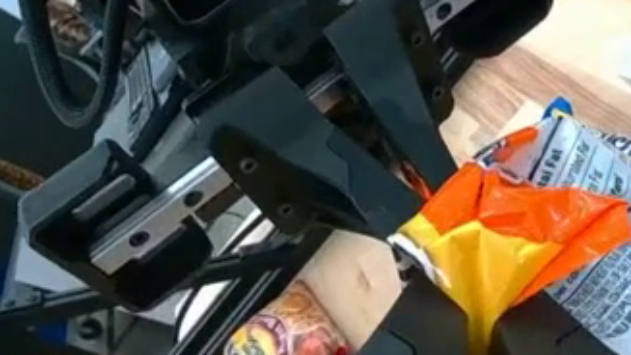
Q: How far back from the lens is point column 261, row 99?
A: 175 mm
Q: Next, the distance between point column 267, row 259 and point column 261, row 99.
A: 506 mm
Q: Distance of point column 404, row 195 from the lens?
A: 158 mm
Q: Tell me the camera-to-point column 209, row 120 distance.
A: 177 mm
